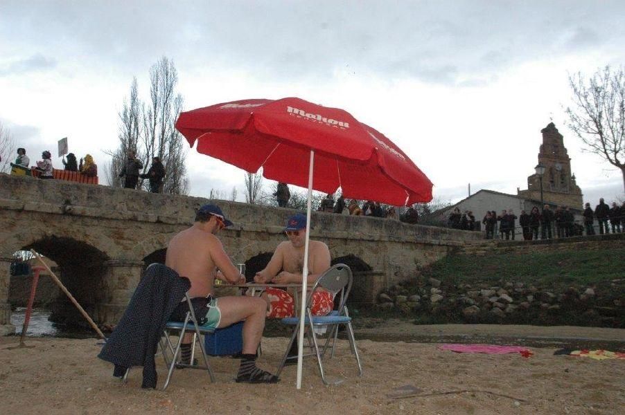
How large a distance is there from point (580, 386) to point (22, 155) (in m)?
11.1

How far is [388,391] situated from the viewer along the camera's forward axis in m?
3.54

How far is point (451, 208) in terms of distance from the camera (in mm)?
42406

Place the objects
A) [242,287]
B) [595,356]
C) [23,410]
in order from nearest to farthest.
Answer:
[23,410] < [242,287] < [595,356]

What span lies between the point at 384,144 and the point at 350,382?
1690 mm

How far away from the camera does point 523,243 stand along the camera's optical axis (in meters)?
18.2

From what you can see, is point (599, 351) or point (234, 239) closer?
point (599, 351)

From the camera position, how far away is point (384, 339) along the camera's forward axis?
9.05 metres

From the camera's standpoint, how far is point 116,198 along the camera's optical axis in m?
11.4

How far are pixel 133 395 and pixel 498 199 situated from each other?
38.2 metres

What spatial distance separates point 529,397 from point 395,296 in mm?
13053

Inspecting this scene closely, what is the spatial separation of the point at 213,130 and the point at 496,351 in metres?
4.10

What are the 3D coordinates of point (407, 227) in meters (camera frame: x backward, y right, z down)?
(-17.73, 3.09, 0.64)

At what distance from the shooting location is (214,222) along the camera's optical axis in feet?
12.4

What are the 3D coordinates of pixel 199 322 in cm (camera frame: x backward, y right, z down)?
(-353, -73, 75)

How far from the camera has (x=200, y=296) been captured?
3.61 metres

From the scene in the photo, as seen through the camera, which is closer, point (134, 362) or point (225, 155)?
point (134, 362)

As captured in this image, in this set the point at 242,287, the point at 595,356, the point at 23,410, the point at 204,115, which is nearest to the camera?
the point at 23,410

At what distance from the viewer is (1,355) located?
5094mm

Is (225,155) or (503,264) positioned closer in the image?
(225,155)

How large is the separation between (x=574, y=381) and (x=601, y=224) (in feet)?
54.8

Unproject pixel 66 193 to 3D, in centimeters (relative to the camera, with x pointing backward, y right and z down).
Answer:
(-1078, -485, -28)

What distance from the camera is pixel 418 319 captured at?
44.3 ft
